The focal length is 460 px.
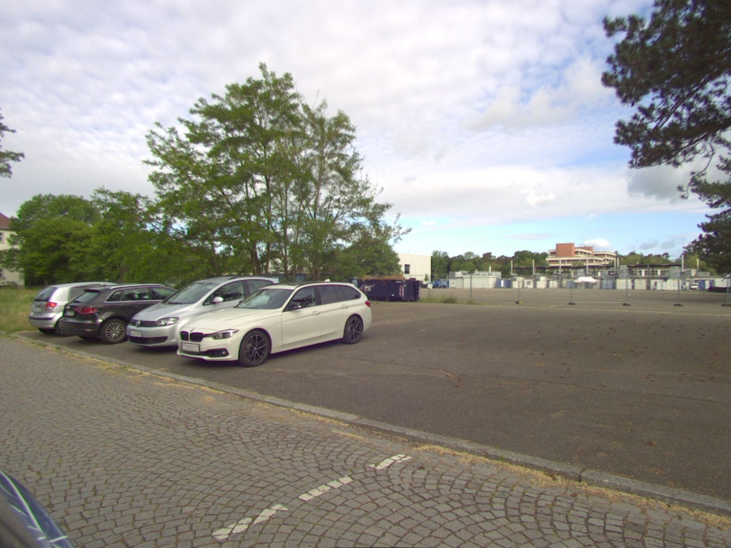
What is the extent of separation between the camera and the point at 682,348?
8905 millimetres

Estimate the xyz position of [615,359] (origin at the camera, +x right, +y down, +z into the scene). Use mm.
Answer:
(4476, 1494, 7997)

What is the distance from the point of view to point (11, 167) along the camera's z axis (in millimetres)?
60369

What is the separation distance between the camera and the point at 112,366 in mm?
9093

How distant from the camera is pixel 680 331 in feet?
36.4

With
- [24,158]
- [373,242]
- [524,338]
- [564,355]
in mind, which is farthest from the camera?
[24,158]

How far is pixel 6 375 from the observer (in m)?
7.66

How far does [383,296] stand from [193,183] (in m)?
18.3

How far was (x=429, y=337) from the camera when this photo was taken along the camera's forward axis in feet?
37.1

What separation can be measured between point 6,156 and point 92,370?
70.8m

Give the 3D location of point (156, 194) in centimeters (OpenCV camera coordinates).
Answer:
(-939, -346, 2088)

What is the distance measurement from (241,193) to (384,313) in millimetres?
8137

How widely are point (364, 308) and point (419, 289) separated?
23.1 meters

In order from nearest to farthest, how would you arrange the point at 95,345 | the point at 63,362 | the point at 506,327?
the point at 63,362 → the point at 95,345 → the point at 506,327

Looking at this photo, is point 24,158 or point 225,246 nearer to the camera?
point 225,246

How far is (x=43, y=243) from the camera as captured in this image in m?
70.1

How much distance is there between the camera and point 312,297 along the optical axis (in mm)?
9795

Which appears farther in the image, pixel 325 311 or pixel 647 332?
pixel 647 332

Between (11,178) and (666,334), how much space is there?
258ft

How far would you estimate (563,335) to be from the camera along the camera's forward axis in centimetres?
1082

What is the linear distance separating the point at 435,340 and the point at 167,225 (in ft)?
40.0

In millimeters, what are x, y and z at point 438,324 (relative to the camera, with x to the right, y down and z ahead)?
(2262, 1502, 13888)
